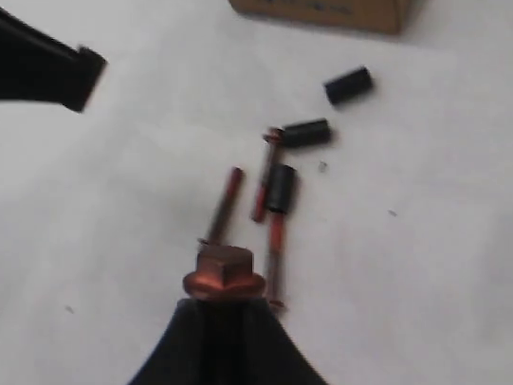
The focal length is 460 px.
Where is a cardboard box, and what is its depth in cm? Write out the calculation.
Location: (329, 3)
Opposite edges: (232, 8), (411, 8)
Size in pixels = 411 - 232 = 179 px
True size: about 15.0 cm
Depth = focal length * true size / size in pixels = 460 * 15.0 / 179 = 38.5 cm
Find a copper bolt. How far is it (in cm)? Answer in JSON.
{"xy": [224, 269], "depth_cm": 10.1}
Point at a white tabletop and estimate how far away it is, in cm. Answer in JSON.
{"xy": [55, 227], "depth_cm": 42.6}
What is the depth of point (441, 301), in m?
0.30
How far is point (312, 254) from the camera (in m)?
0.34
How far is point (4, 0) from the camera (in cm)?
55.2
